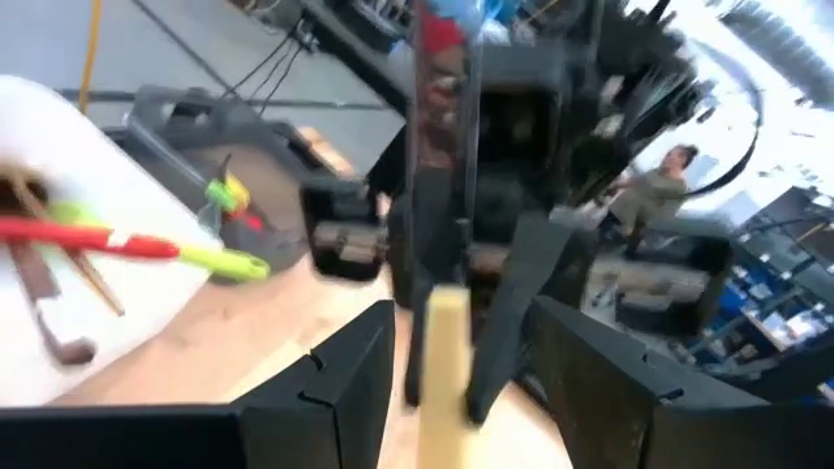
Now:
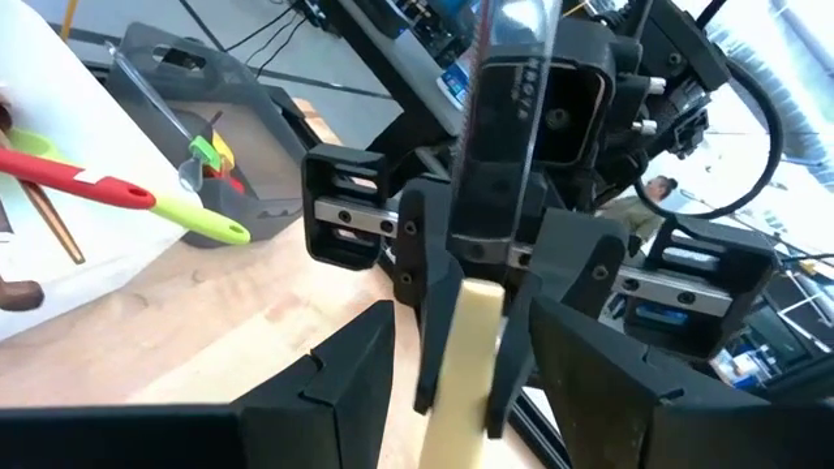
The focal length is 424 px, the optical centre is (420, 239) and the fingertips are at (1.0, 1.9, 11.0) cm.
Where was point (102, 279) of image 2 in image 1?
[143, 326]
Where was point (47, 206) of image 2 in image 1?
[88, 267]
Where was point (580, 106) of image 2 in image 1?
[538, 118]
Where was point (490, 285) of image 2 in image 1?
[457, 291]
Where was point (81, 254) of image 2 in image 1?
[122, 307]
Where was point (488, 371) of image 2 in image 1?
[462, 371]
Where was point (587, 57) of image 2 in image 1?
[538, 75]
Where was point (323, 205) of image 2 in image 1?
[324, 230]
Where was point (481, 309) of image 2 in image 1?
[449, 313]
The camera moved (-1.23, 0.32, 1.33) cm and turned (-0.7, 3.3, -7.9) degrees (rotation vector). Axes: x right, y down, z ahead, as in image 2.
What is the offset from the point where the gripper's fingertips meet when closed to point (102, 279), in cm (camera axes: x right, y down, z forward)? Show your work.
Same point in image 1: (143, 326)
Lens distortion: small
With the camera's turn undone = (143, 326) rotated by (0.7, -3.3, 7.9) degrees = (98, 282)
Shift in x = 98 - 102 = -4 px, too small to triangulate
Estimated depth ~ 24.6 cm
Right of the camera ~ -18.7 cm
Down from the camera ~ 2.4 cm
Offset = (right, down, depth) - fingertips = (-18.7, 2.4, 24.6) - (1.0, 1.9, 11.0) = (-19.7, 0.5, 13.6) cm
Between the fingers? no
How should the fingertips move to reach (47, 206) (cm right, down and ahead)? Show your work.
Same point in image 1: (88, 267)
Lens distortion: small
With the camera's turn undone = (88, 267) rotated by (0.7, -3.3, 7.9) degrees = (46, 213)
Shift in y = 213 - 206 = 7 px, too small to triangulate
Estimated depth ~ 21.7 cm
Right of the camera ~ -19.4 cm
Down from the camera ~ -1.7 cm
Offset = (right, down, depth) - fingertips = (-19.4, -1.7, 21.7) - (1.0, 1.9, 11.0) = (-20.4, -3.6, 10.7) cm
Between the fingers? no
